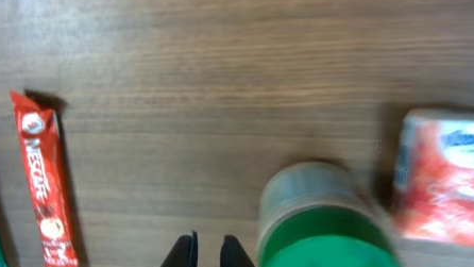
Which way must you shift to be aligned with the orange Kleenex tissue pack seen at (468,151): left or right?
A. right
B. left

A

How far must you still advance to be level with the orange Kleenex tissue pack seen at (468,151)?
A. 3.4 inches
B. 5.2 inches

A

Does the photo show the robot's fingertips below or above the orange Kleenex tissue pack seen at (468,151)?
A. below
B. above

A

